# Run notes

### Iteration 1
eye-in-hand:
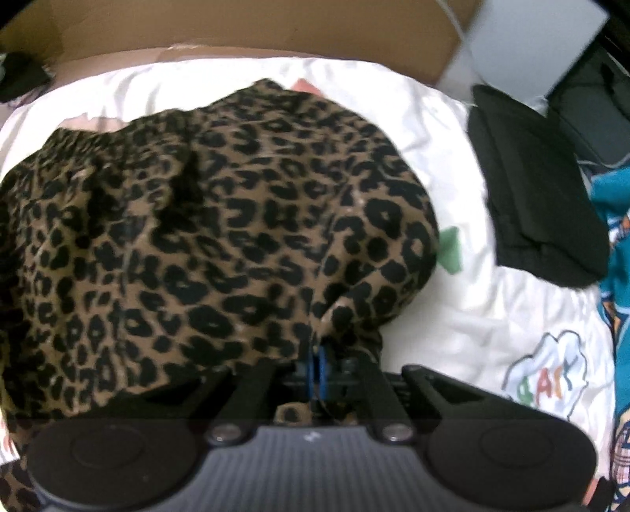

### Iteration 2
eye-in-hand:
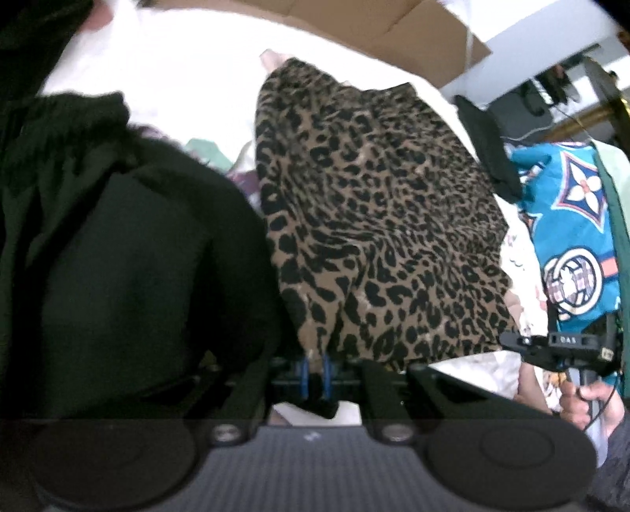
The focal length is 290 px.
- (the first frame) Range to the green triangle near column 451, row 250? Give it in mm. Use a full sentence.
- The green triangle near column 451, row 250 lies at roughly 244 millimetres from the camera.

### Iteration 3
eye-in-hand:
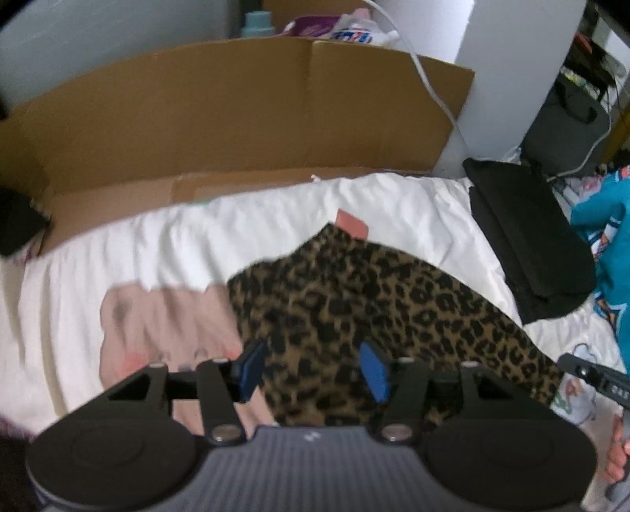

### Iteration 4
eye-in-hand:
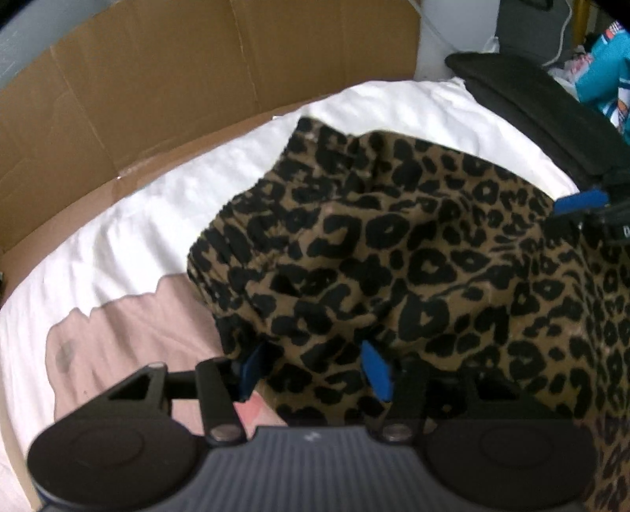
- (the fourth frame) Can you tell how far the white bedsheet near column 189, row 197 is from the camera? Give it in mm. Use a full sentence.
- The white bedsheet near column 189, row 197 lies at roughly 226 millimetres from the camera.

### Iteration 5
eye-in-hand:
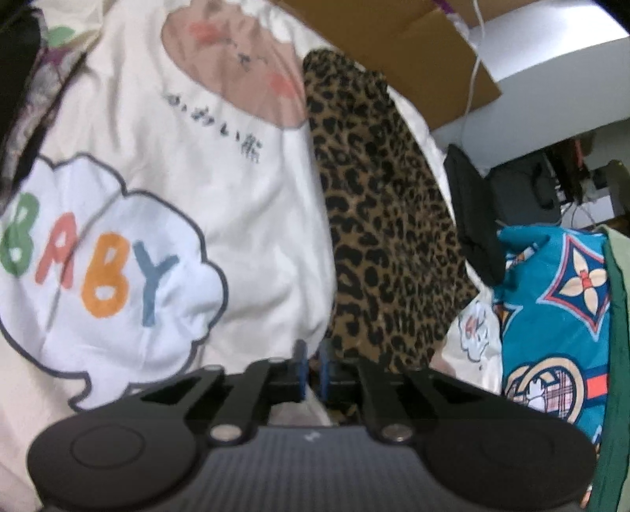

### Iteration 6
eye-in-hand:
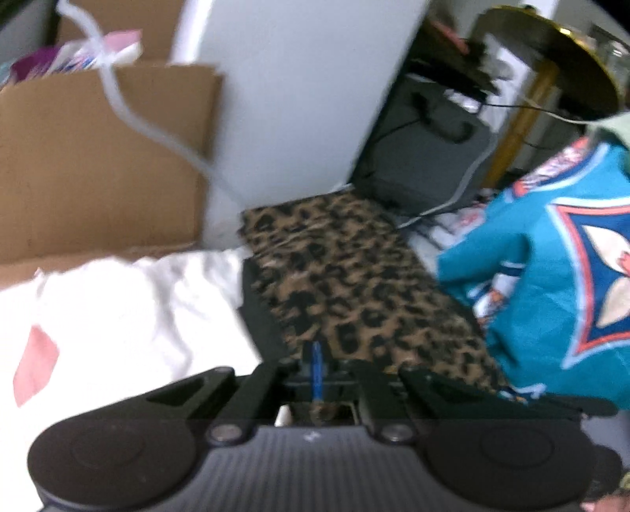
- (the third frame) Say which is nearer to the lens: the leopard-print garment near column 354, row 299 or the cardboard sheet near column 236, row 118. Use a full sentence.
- Looking at the leopard-print garment near column 354, row 299 and the cardboard sheet near column 236, row 118, the camera sits closer to the leopard-print garment.
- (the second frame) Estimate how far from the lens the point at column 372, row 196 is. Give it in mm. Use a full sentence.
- The camera is separated from the point at column 372, row 196 by 318 millimetres.
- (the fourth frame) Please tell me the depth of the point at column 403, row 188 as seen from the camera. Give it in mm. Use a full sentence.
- The range from the camera to the point at column 403, row 188 is 182 millimetres.
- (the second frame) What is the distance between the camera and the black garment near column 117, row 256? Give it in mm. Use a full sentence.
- The distance between the lens and the black garment near column 117, row 256 is 105 millimetres.
